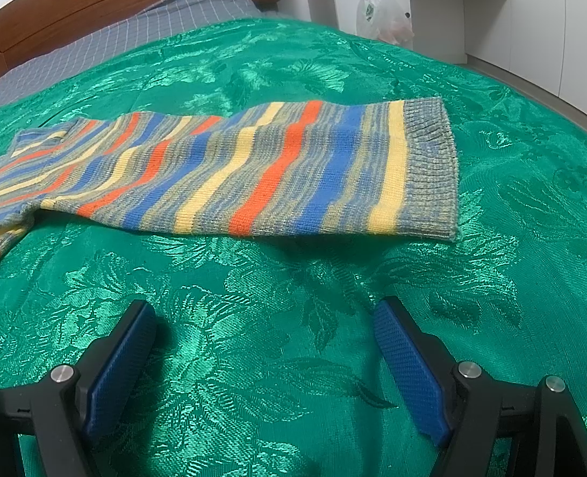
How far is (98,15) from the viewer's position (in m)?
1.142

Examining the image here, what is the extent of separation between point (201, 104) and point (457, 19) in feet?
7.288

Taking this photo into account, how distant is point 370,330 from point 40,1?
2.031m

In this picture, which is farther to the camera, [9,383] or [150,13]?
[150,13]

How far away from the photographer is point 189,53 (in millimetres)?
461

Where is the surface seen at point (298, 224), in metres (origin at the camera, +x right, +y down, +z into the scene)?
(0.002, -0.005, 0.126)

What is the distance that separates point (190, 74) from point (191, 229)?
29.1 cm

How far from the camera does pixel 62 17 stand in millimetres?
1096

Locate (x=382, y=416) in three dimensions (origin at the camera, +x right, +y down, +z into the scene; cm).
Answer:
(2.5, 4.9, 8.1)

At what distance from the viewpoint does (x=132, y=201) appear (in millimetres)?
155

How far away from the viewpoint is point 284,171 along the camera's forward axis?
15.3 cm

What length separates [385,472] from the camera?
2.71 inches

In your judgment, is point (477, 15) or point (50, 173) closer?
point (50, 173)

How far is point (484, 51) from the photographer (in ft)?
5.306

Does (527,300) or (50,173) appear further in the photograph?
(50,173)

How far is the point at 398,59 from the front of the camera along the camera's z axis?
256mm

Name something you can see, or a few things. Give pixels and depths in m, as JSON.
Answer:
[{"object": "striped sweater", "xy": [151, 180], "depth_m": 0.169}, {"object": "green bedspread", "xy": [500, 277], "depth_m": 0.099}]

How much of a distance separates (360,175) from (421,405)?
0.097 m
